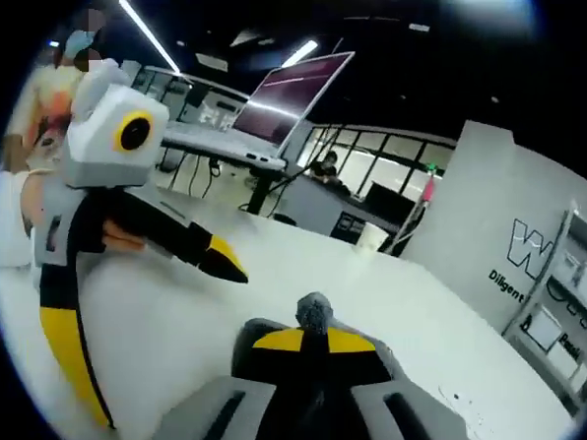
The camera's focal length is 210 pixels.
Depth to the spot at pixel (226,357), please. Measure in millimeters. ~129mm
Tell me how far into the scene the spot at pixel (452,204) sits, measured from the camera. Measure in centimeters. ~197cm
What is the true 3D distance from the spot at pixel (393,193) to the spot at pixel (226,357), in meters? ~3.74m
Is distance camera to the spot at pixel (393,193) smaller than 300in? yes
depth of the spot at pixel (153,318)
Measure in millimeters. ~127mm
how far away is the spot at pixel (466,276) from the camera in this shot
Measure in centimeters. ~168cm
